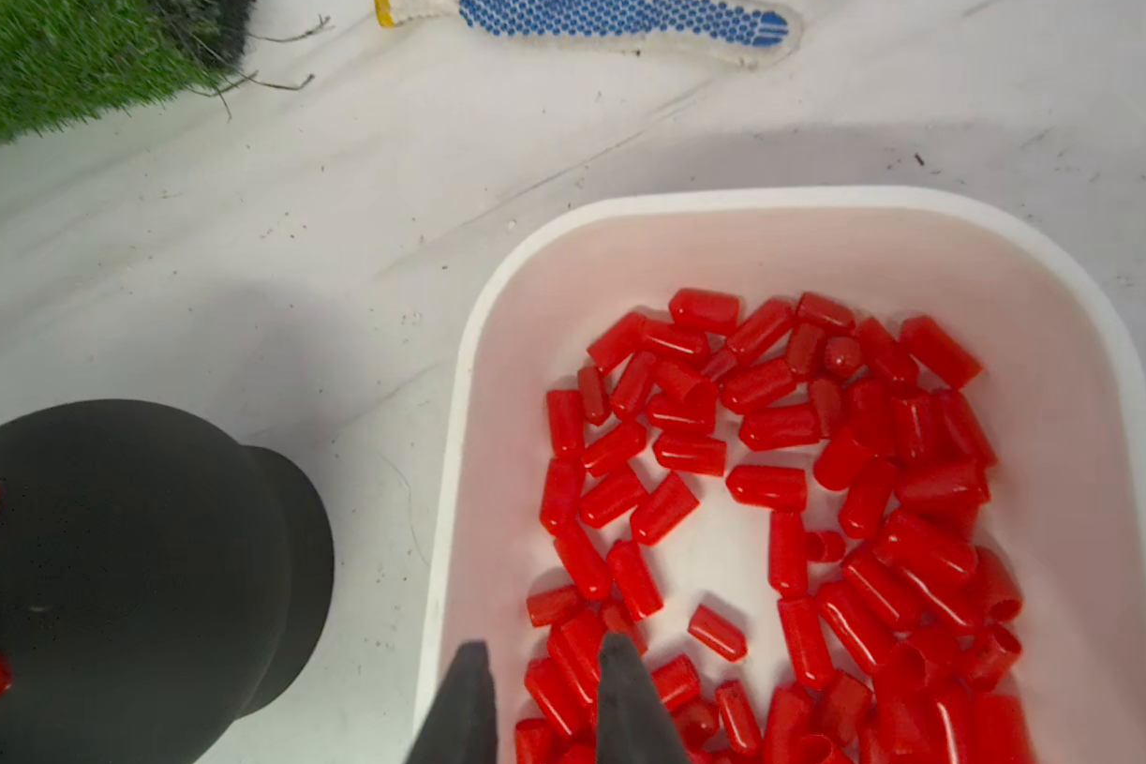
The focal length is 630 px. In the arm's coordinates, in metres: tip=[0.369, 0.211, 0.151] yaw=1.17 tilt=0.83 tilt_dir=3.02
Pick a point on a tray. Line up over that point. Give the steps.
Tray: pixel (451, 466)
Spot straight below the gripper: (647, 605)
Offset right in the image ≈ -0.046 m
Offset up in the image ≈ 0.036 m
Image right, in the arm's axes = (cos(yaw), sin(yaw)) = (cos(1.17), sin(1.17)) = (0.390, 0.921)
Image up, in the arm's axes = (-sin(yaw), cos(yaw)) = (-0.921, 0.390)
Move = offset right × image right + offset up × image up = -0.046 × (0.390, 0.921) + 0.036 × (-0.921, 0.390) = (-0.051, -0.028) m
New position = tip + move = (0.369, 0.211) + (-0.051, -0.028) = (0.318, 0.183) m
Distance to move = √((-0.051)² + (-0.028)²) = 0.058 m
Lined up before the move (within 0.02 m)? 0.058 ≥ 0.02, so no
